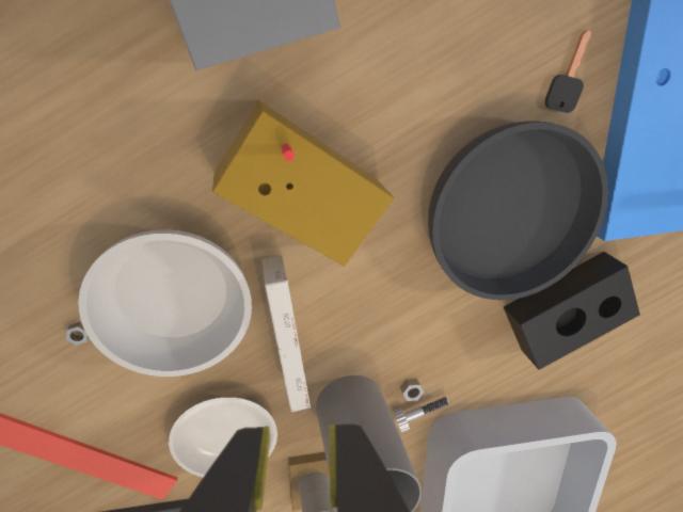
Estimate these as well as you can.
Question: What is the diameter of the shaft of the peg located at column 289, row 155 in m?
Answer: roughly 0.006 metres

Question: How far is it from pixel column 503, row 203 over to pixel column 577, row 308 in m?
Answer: roughly 0.116 metres

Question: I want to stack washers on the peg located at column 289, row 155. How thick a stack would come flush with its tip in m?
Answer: roughly 0.017 metres

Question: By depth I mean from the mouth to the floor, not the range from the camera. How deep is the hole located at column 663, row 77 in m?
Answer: roughly 0.004 metres

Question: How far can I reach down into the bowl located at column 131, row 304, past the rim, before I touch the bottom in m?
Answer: roughly 0.023 metres

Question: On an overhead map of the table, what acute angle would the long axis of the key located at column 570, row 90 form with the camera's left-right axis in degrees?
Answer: roughly 77°

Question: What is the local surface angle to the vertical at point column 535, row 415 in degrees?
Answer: roughly 0°

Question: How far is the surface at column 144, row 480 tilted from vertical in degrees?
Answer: roughly 90°

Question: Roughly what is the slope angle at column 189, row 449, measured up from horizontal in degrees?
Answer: roughly 39°

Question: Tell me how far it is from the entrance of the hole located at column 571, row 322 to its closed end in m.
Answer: roughly 0.013 metres

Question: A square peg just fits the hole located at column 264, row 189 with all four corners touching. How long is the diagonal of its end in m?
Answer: roughly 0.007 metres

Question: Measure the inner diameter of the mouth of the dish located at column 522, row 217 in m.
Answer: roughly 0.121 metres

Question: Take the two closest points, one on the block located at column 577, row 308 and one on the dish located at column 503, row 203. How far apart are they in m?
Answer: roughly 0.018 metres

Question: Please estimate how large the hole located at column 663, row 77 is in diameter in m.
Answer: roughly 0.011 metres

